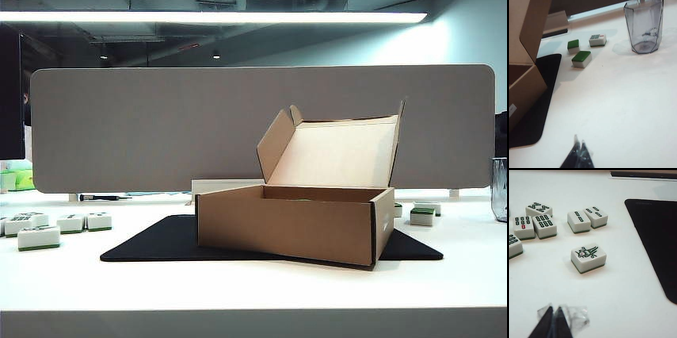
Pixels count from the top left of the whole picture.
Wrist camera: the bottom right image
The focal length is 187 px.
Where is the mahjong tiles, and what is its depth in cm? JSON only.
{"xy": [588, 257], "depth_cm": 26.3}
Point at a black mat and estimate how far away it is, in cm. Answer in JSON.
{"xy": [668, 247], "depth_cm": 31.9}
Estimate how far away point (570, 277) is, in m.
0.26
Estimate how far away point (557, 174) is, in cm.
57.7
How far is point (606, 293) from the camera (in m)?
0.24
